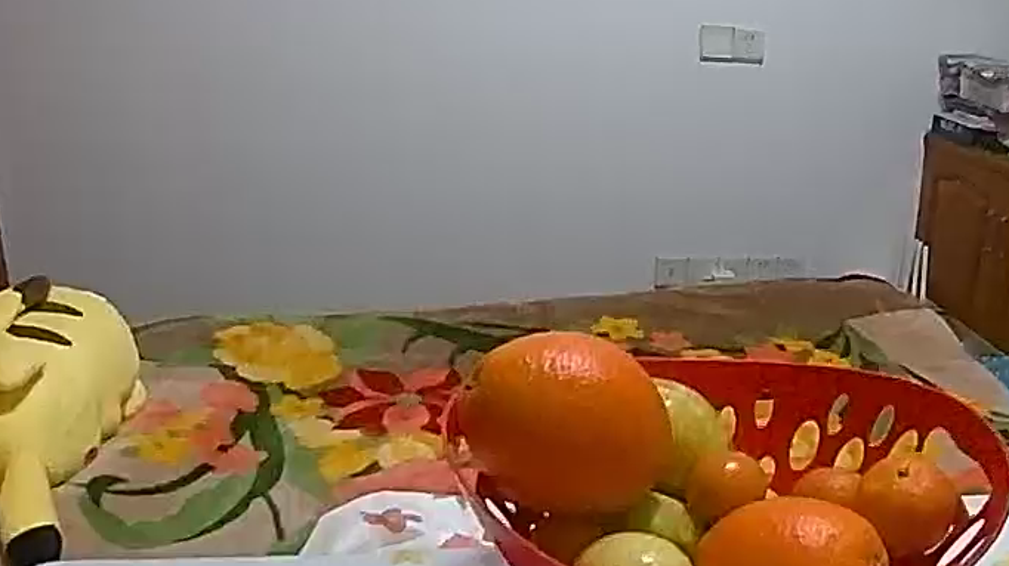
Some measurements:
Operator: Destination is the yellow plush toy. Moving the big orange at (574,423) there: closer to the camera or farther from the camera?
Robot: Farther
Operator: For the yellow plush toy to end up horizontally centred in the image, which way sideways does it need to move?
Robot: Right
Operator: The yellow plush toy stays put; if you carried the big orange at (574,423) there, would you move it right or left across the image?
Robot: Left
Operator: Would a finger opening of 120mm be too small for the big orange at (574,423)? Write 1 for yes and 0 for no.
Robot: 0
